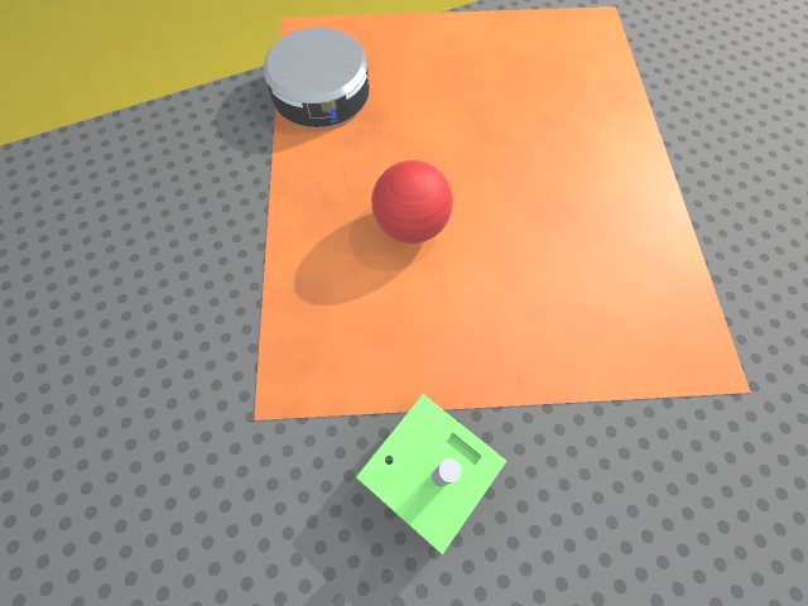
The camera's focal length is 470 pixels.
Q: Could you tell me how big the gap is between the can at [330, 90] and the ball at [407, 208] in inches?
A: 3 inches
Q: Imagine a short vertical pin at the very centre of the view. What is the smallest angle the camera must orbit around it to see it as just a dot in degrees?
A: 23°
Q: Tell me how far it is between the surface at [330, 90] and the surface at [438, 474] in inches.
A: 12 inches
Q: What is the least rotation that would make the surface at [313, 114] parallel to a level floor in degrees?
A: 90°
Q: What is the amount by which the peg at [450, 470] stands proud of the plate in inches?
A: 2 inches
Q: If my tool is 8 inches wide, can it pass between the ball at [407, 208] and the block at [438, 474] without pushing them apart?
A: no
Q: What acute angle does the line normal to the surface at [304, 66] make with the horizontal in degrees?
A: 90°
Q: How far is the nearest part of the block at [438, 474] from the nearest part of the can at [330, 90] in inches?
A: 10 inches
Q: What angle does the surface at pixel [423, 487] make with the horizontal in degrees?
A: 0°
